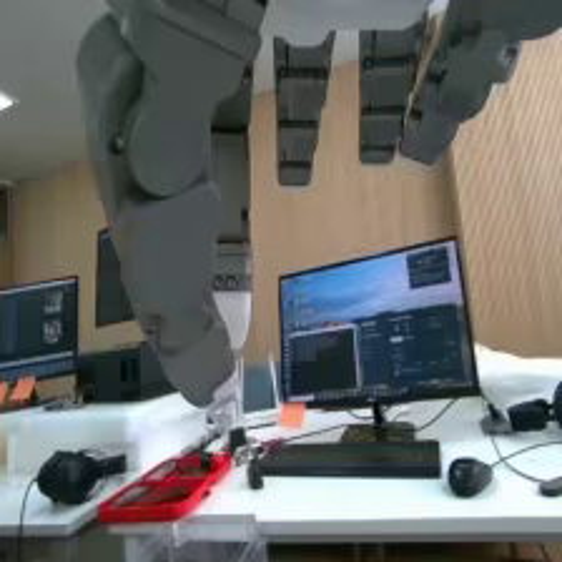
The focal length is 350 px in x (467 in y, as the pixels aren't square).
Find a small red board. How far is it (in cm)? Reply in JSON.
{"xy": [174, 487], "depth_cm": 78.6}
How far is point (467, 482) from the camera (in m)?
0.60
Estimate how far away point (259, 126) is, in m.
2.98
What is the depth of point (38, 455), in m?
1.08
